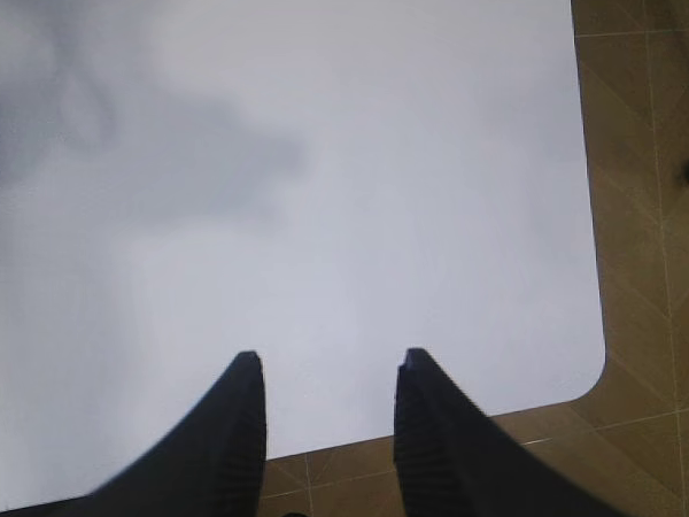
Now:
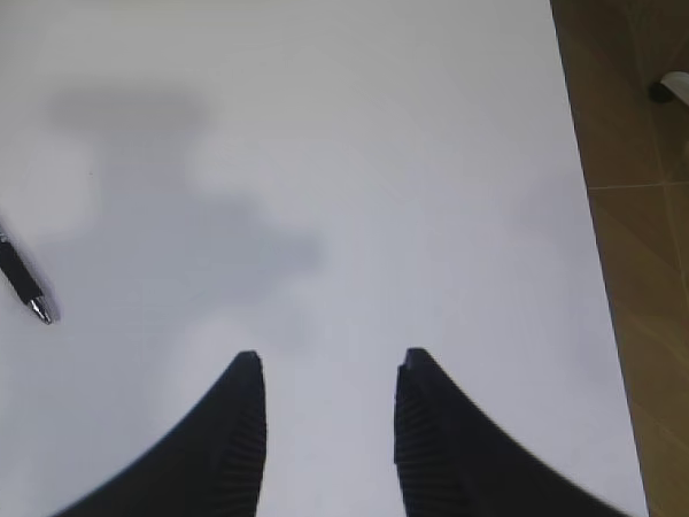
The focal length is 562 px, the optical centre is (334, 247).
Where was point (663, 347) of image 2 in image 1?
[629, 201]
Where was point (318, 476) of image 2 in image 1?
[284, 313]
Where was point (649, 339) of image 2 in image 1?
[616, 194]
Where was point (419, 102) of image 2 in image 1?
out of view
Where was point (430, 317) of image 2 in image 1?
[398, 152]
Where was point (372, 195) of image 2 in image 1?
[335, 14]
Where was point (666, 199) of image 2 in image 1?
[647, 49]
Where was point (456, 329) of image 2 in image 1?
[426, 164]
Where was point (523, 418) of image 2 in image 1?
[491, 253]
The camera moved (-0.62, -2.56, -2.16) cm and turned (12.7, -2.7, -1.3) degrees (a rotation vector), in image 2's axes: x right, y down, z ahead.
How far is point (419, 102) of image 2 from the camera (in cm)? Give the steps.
Match in image 1: out of view, so can't triangulate
Estimated depth ≈ 39.2 cm
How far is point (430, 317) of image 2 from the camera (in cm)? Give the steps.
Match in image 1: (398, 152)
Lens distortion: small
Corrected for the turn = (398, 152) rotated by (-12.7, 2.7, 1.3) degrees = (425, 279)
Disparity in y = 279 - 317 = -38 px
Pixels from centre = 279 - 247 = 32 px
Depth = (focal length × move down - pixels from centre × move ahead) / disparity = (562 × (-2.56) - 32 × (-2.16)) / (-38) = (-1438.72 - (-69.12)) / (-38) = -1369.6 / (-38) = 36.0 cm
